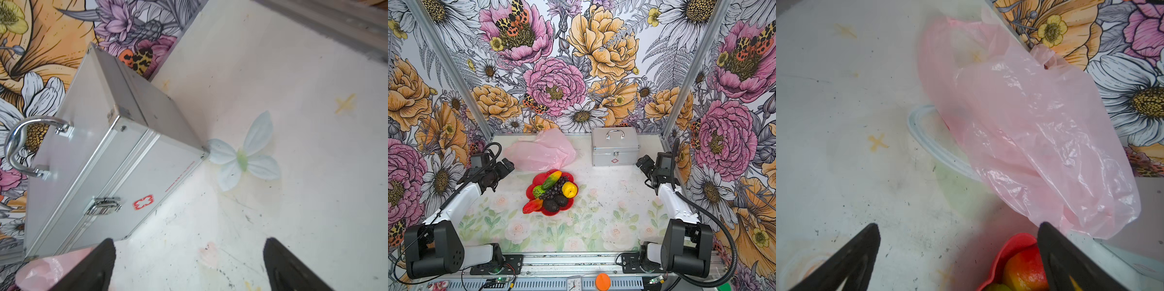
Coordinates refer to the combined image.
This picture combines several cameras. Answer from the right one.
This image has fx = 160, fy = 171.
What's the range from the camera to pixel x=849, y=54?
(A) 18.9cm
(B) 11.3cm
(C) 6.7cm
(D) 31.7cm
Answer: (A) 18.9cm
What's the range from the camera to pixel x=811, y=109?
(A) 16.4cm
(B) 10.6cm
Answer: (A) 16.4cm
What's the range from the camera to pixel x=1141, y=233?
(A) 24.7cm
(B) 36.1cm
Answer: (B) 36.1cm
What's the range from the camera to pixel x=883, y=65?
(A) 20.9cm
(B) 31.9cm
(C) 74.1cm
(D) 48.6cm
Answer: (A) 20.9cm
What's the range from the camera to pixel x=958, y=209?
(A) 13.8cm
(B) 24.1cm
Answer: (B) 24.1cm
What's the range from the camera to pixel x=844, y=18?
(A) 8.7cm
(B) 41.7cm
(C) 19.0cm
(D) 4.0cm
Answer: (C) 19.0cm
